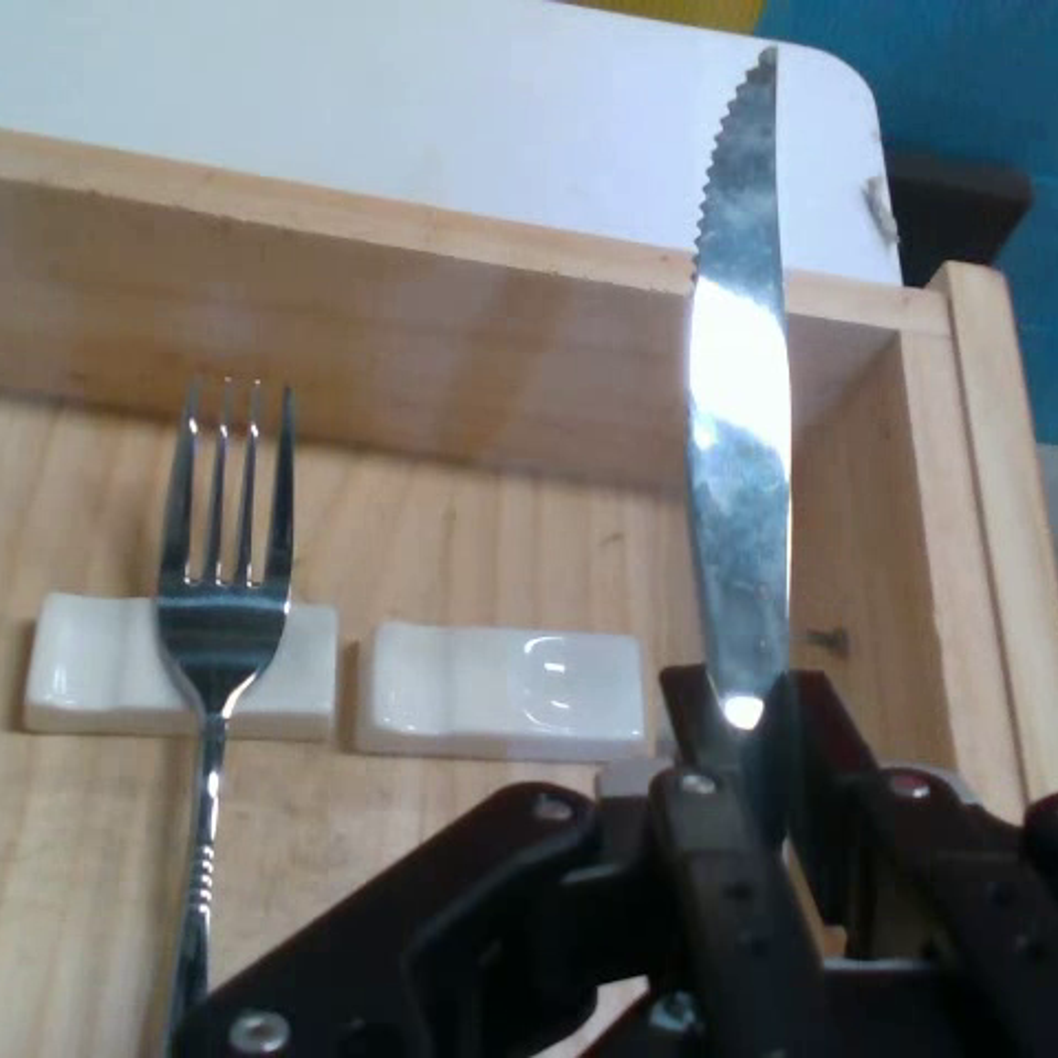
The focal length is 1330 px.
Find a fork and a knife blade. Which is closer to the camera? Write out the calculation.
Fork: pixel (223, 598), depth: about 33.0 cm
Knife blade: pixel (739, 441), depth: about 18.2 cm
Depths: 18.2 < 33.0
Closer to the camera: knife blade
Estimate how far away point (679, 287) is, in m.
0.338
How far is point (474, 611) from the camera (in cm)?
37.8
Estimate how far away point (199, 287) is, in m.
0.341
